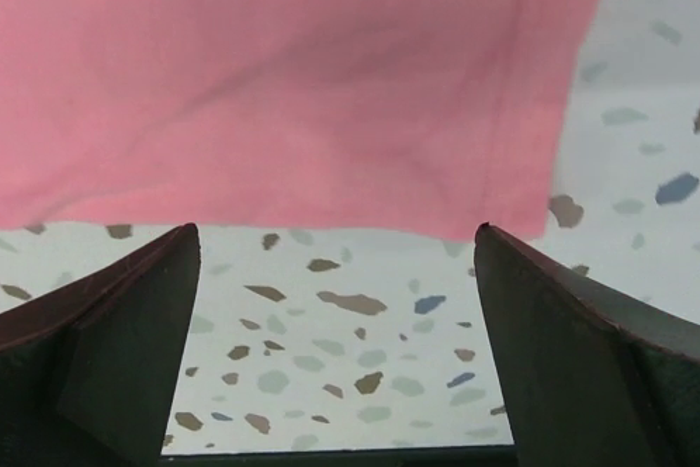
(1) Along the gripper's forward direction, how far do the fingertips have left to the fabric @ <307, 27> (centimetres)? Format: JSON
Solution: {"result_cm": 6.8}
